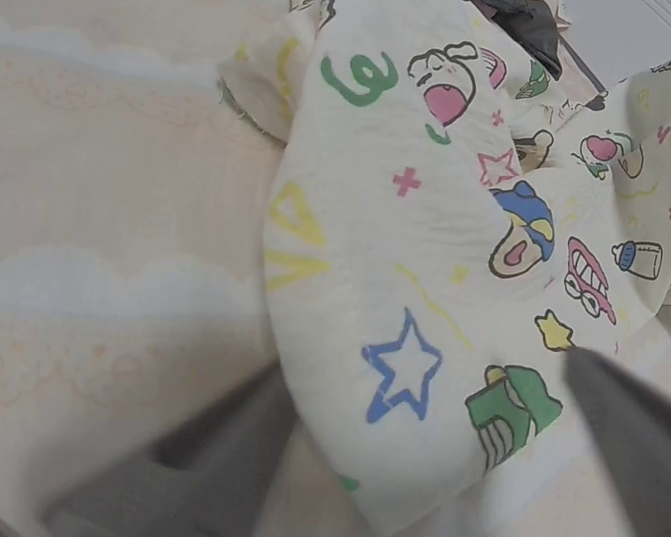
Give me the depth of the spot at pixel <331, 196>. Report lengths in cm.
8.0 cm.
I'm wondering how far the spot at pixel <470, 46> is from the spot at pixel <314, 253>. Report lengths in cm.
10.1 cm.
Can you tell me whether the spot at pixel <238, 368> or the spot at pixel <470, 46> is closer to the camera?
The spot at pixel <238, 368>.
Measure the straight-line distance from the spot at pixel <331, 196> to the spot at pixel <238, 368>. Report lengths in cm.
4.5 cm.
